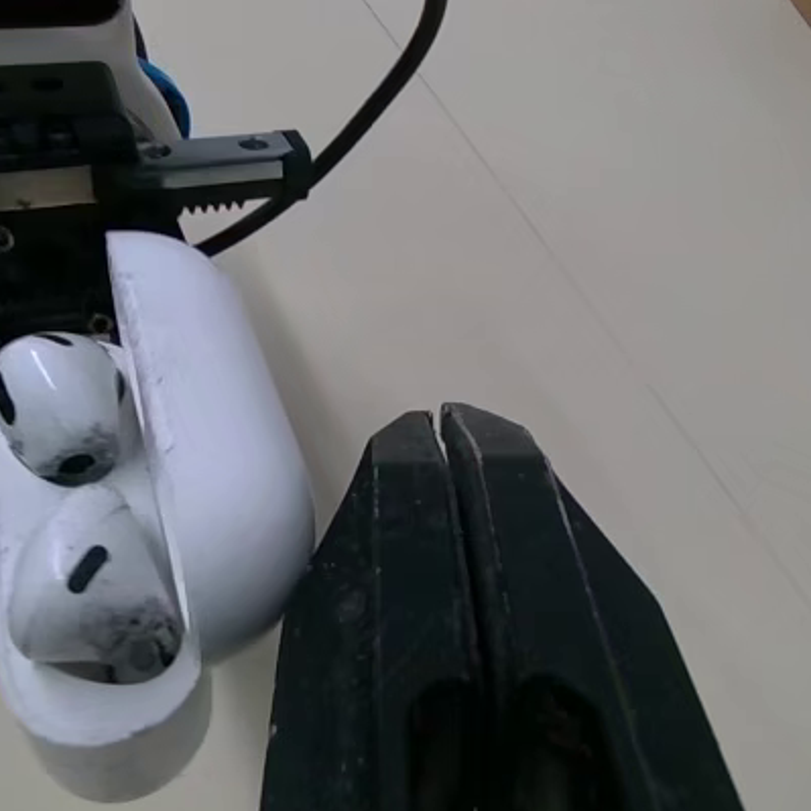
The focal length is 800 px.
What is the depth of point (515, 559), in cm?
6.5
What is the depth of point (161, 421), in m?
0.08
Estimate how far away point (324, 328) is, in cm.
32.5
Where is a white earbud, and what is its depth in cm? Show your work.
Location: (94, 600)
Endpoints: (83, 661), (124, 503)
Size in the image = sqrt((124 - 83)**2 + (661 - 503)**2) = 163 px
Real size ~ 1.4 cm
Distance = focal length * real size / size in the image = 800 * 1.4 / 163 = 6.9 cm
